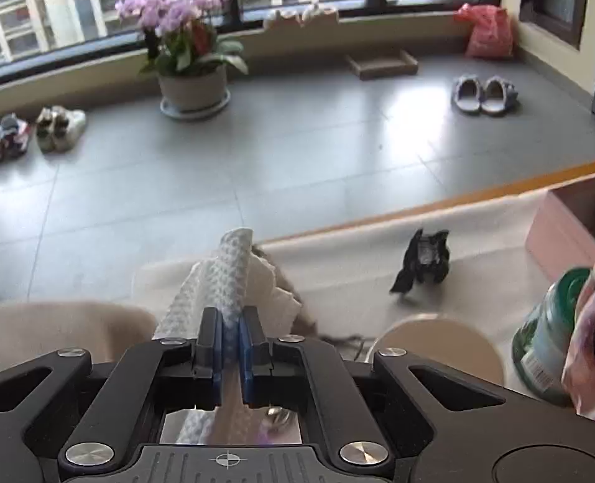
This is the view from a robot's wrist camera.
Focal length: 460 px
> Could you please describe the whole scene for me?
A black gripper is holding a whitish textured cloth over a pale, cloth-covered surface, with a black item, a round beige object and a green-lidded jar nearby. Beyond it is a grey tiled floor with several pairs of shoes, a potted plant with pink-purple flowers and a reddish-pink bag. Windows run along the top left of the view.
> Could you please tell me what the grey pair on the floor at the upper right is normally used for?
Wearing on the feet.
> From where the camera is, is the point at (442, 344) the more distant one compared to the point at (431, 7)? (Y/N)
N
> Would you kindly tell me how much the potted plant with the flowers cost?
Sorry, the photo can't show its price.
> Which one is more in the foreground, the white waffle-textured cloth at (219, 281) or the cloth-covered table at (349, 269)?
the white waffle-textured cloth
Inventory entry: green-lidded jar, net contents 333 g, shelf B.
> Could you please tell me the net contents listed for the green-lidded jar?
333 g.
